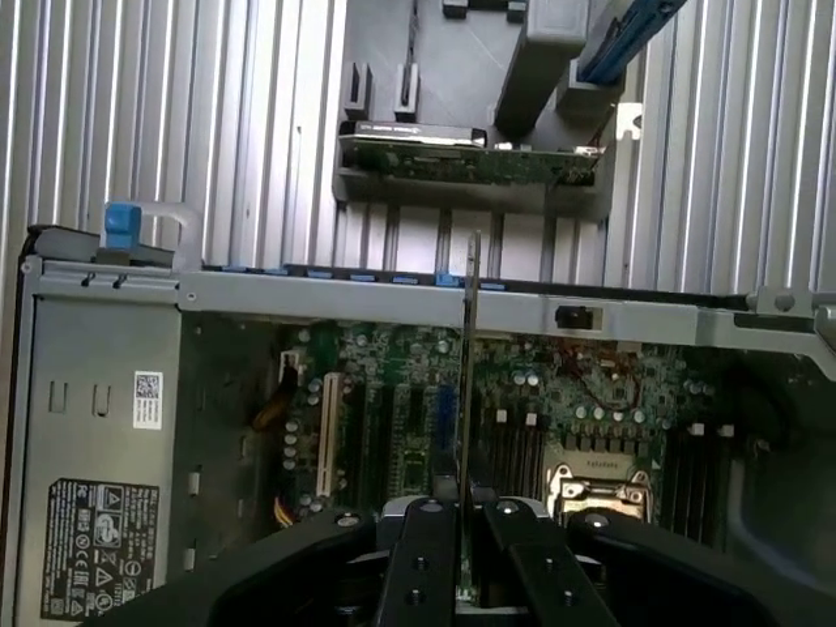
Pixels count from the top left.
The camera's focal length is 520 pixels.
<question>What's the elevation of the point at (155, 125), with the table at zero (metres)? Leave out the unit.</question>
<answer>0.000</answer>
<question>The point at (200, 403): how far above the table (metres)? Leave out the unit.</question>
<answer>0.133</answer>
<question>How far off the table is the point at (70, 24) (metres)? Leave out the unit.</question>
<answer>0.000</answer>
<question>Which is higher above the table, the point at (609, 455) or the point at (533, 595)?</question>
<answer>point at (533, 595)</answer>
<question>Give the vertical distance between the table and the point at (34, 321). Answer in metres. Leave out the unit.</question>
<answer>0.162</answer>
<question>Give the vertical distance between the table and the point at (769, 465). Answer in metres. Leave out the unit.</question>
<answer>0.054</answer>
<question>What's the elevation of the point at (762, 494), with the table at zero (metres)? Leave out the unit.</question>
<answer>0.051</answer>
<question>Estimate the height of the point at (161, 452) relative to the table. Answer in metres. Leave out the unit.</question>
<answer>0.160</answer>
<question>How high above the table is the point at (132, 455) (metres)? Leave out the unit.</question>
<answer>0.161</answer>
